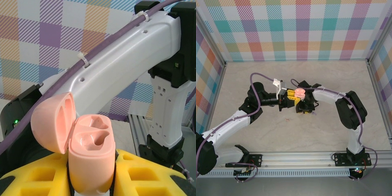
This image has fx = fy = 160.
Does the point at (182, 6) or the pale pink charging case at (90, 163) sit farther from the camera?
point at (182, 6)
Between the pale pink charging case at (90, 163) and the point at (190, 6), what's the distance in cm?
20
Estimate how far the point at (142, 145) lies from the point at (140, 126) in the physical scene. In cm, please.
14
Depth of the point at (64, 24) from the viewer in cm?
63
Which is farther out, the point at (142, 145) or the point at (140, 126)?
point at (140, 126)
